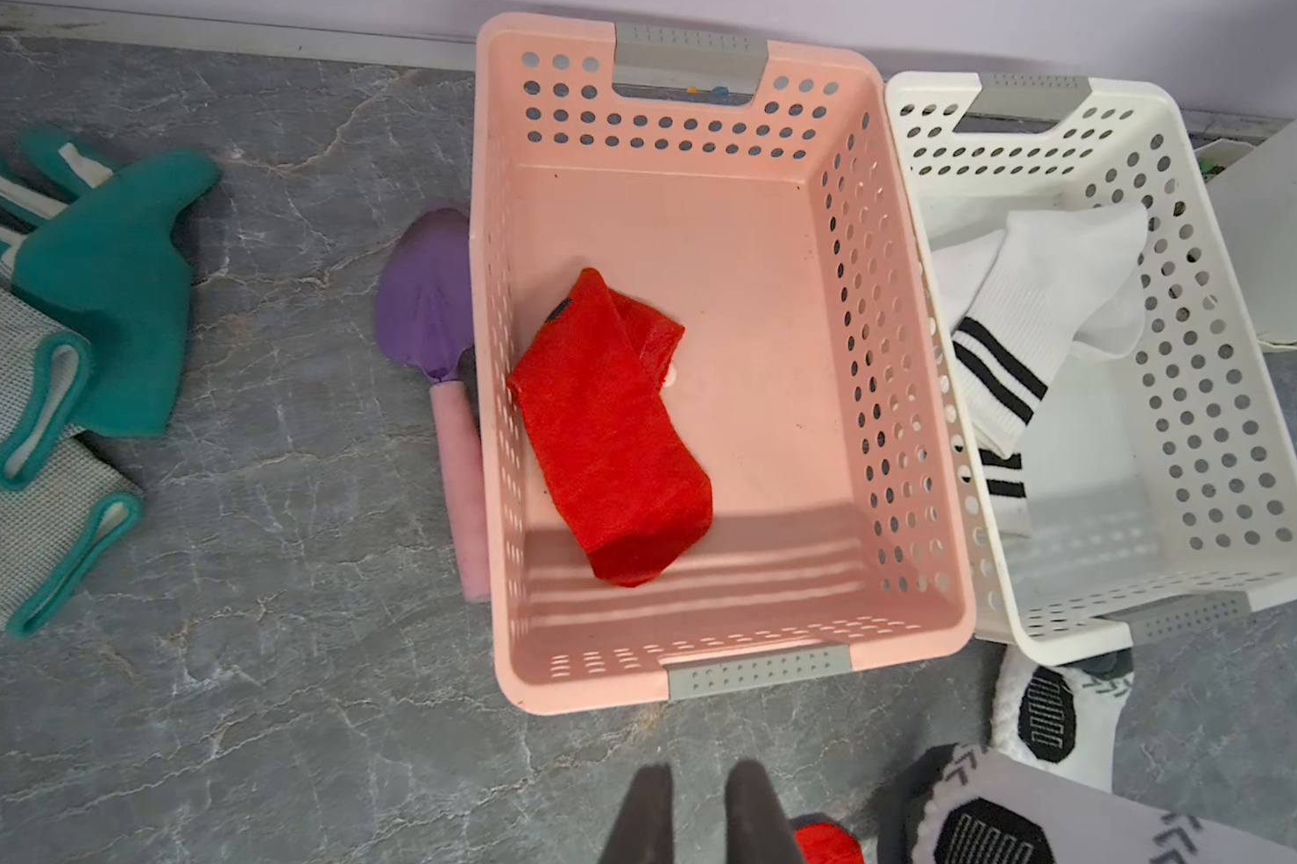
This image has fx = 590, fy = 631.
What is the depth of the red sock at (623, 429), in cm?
29.5
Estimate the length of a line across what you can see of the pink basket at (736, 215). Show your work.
Real size ~ 29.8 cm
Opposite edges: (664, 30), (741, 687)
Size in the image = sqrt((741 - 664)**2 + (687 - 30)**2) = 661 px
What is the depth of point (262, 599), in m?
0.285
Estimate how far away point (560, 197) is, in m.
0.355
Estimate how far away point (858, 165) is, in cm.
34.0
